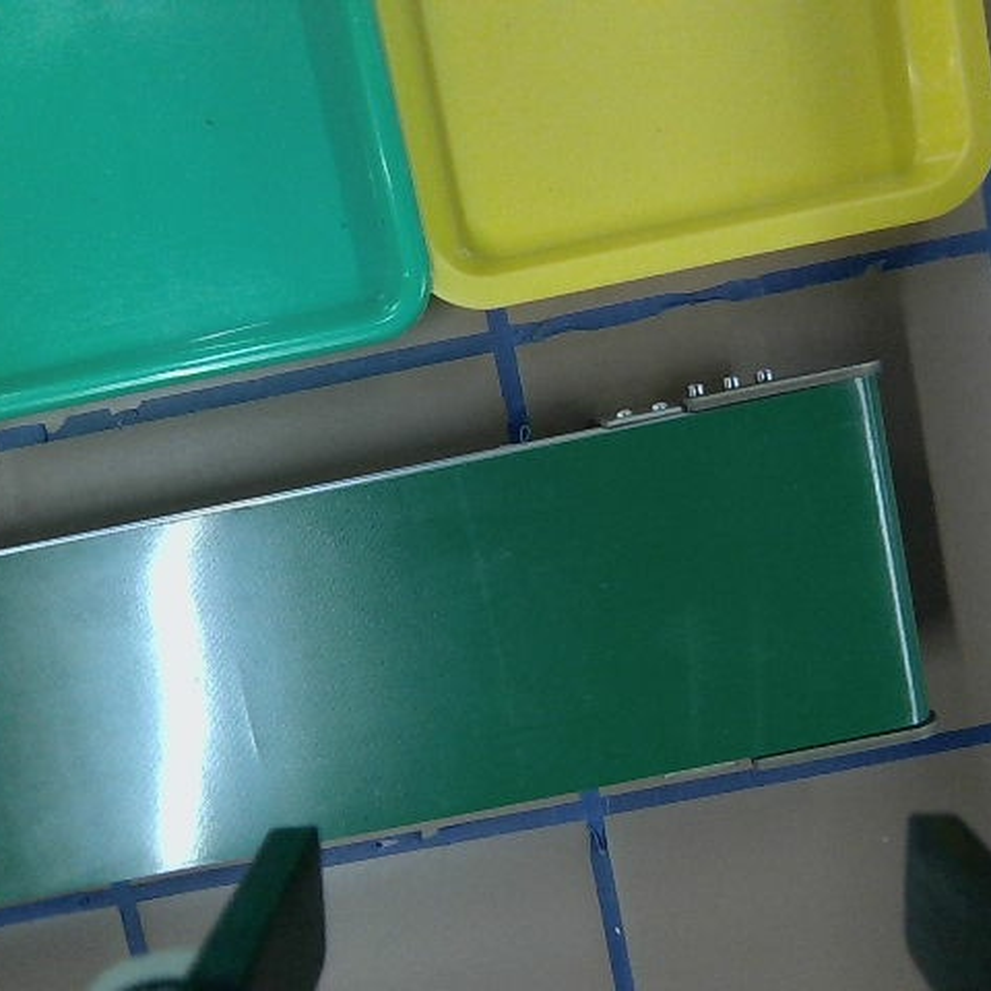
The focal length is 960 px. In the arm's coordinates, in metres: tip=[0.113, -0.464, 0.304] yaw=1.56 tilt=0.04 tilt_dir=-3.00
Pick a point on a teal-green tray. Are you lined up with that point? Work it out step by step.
Teal-green tray: at (145, 195)
Where the gripper would land: (571, 593)
Gap right in the image ~ -0.190 m
Gap up in the image ~ 0.180 m
Image right, in the arm's axes = (cos(yaw), sin(yaw)) = (cos(1.56), sin(1.56)) = (0.011, 1.000)
Image up, in the arm's axes = (-sin(yaw), cos(yaw)) = (-1.000, 0.011)
Move = gap right * image right + gap up * image up = -0.190 * (0.011, 1.000) + 0.180 * (-1.000, 0.011) = (-0.182, -0.188) m
New position = tip + move = (0.113, -0.464) + (-0.182, -0.188) = (-0.069, -0.652) m
Distance to move = sqrt((-0.182)**2 + (-0.188)**2) = 0.262 m
Lined up (within 0.02 m)? 0.262 >= 0.02, so no
